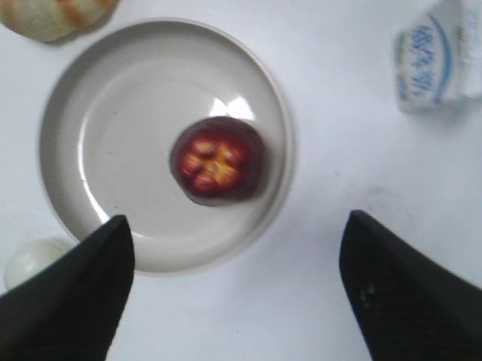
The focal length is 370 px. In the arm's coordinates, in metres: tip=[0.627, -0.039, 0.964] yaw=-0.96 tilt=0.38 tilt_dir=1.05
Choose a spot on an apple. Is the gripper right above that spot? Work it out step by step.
Apple: pixel (216, 159)
Going straight down, the gripper lands at: (271, 182)
Offset right in the image ≈ -0.036 m
Offset up in the image ≈ 0.019 m
Image right, in the arm's axes = (cos(yaw), sin(yaw)) = (cos(-0.96), sin(-0.96)) = (0.574, -0.819)
Image up, in the arm's axes = (-sin(yaw), cos(yaw)) = (0.819, 0.574)
Move = offset right · image right + offset up · image up = -0.036 · (0.574, -0.819) + 0.019 · (0.819, 0.574) = (-0.005, 0.040) m
New position = tip + move = (0.627, -0.039) + (-0.005, 0.040) = (0.622, 0.001) m
Distance to move = √((-0.005)² + 0.040²) = 0.040 m
Lined up (within 0.02 m)? 0.040 ≥ 0.02, so no
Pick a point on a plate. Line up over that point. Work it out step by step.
Plate: pixel (98, 150)
Going straight down, the gripper lands at: (271, 182)
Offset right in the image ≈ -0.149 m
Offset up in the image ≈ 0.023 m
Image right, in the arm's axes = (cos(yaw), sin(yaw)) = (cos(-0.96), sin(-0.96)) = (0.574, -0.819)
Image up, in the arm's axes = (-sin(yaw), cos(yaw)) = (0.819, 0.574)
Move = offset right · image right + offset up · image up = -0.149 · (0.574, -0.819) + 0.023 · (0.819, 0.574) = (-0.067, 0.135) m
New position = tip + move = (0.627, -0.039) + (-0.067, 0.135) = (0.560, 0.096) m
Distance to move = √((-0.067)² + 0.135²) = 0.151 m
Lined up already (within 0.02 m)? 0.151 ≥ 0.02, so no
